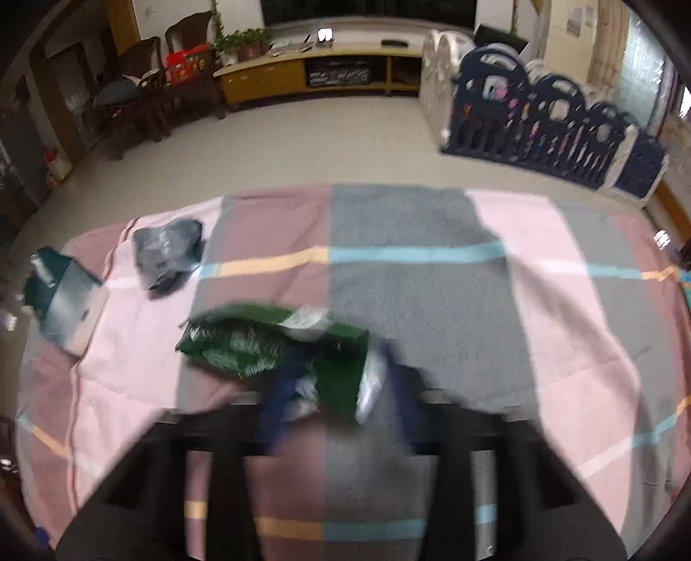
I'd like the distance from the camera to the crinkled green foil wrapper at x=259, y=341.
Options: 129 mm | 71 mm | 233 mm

129 mm

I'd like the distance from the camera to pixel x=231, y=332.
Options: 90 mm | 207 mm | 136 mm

136 mm

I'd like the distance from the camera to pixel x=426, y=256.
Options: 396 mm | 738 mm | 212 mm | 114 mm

212 mm

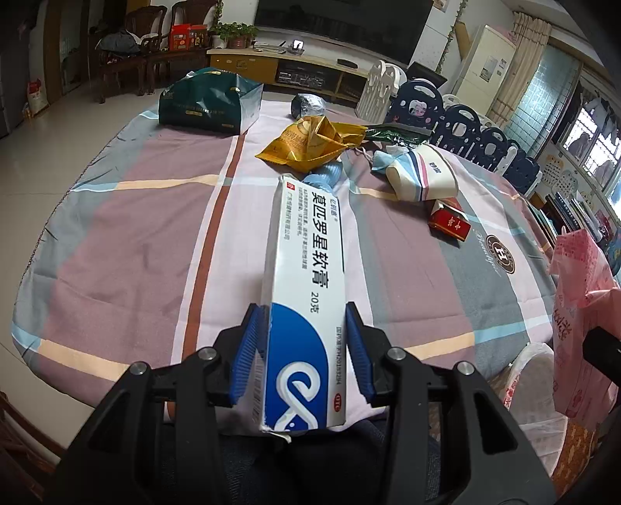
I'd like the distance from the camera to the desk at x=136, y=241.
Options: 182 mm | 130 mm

182 mm

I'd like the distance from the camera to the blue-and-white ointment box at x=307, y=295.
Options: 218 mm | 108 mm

108 mm

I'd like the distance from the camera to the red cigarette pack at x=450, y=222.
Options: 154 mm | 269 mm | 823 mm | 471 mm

269 mm

